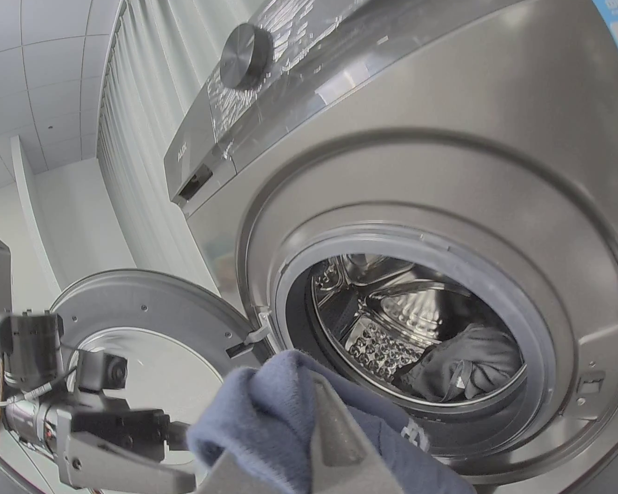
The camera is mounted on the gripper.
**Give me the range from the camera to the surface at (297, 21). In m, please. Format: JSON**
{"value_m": 0.133}

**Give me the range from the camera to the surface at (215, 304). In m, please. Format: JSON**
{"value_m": 0.333}

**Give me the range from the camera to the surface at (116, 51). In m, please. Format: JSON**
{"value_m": 1.470}

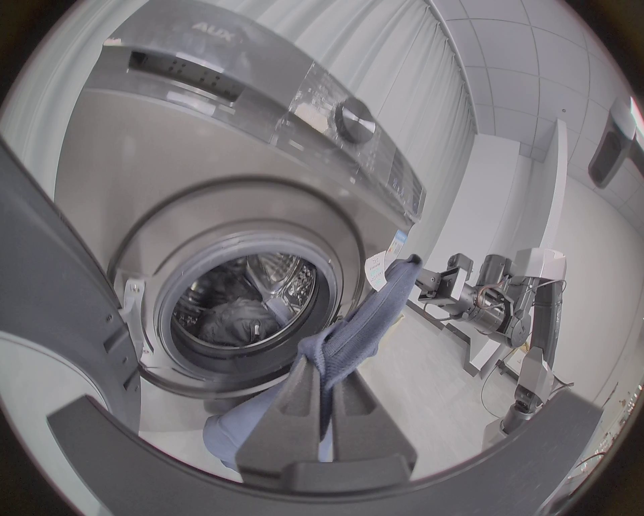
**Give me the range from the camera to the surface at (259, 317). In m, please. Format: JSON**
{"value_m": 0.447}

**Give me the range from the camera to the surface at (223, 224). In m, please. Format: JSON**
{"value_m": 0.177}

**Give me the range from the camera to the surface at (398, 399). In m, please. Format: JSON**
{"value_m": 0.726}

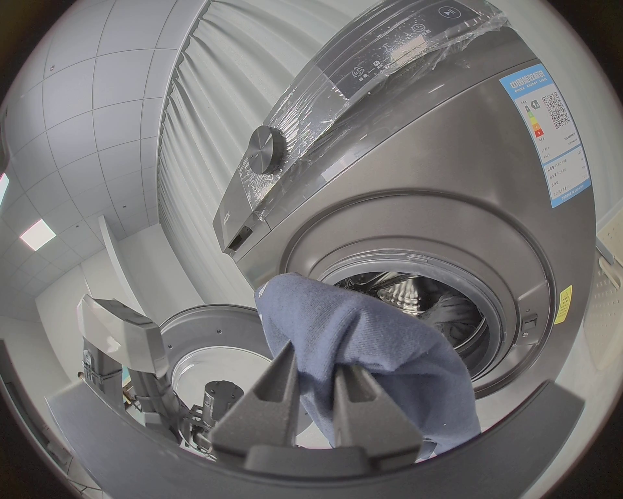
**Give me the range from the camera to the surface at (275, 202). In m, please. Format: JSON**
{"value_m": 0.221}

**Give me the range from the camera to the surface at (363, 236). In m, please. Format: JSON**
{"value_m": 0.188}

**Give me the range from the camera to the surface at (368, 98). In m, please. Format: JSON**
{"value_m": 0.104}

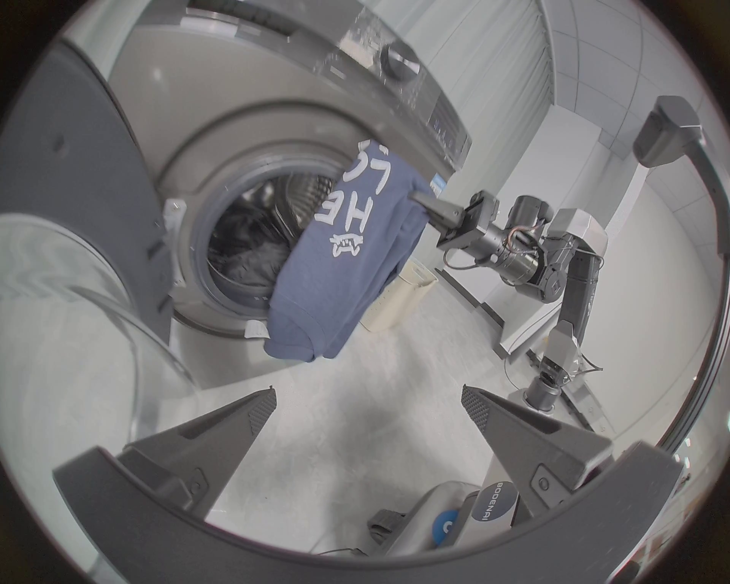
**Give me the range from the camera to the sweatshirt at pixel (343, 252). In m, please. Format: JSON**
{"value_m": 0.227}

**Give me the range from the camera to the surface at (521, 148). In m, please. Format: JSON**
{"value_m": 1.535}

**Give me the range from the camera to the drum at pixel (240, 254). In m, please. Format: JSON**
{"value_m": 0.507}

